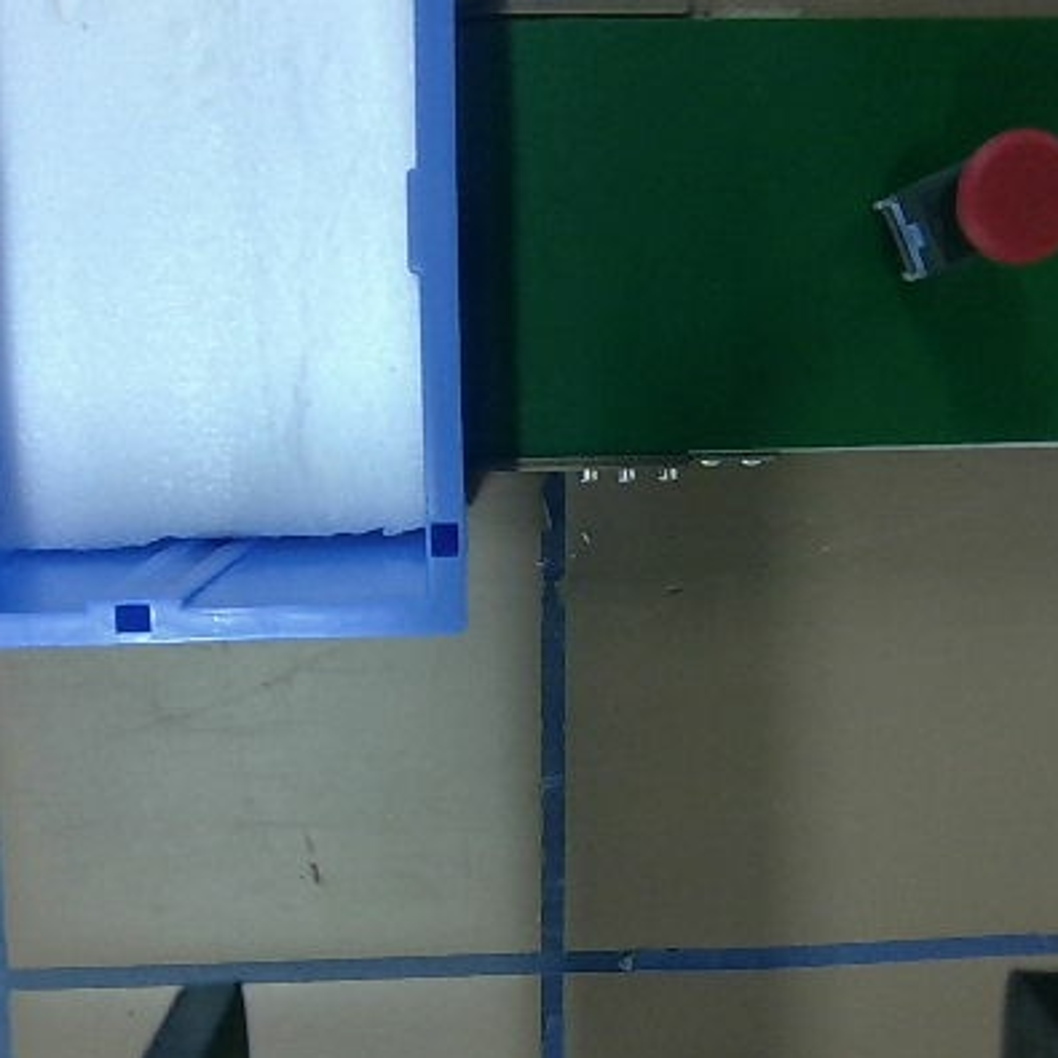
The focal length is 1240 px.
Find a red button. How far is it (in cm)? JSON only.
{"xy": [1021, 183], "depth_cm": 37.0}
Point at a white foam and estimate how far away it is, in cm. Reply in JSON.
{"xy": [186, 87], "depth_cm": 45.4}
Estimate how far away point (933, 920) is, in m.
0.55
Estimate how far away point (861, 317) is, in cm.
43.6
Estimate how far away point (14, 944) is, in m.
0.53
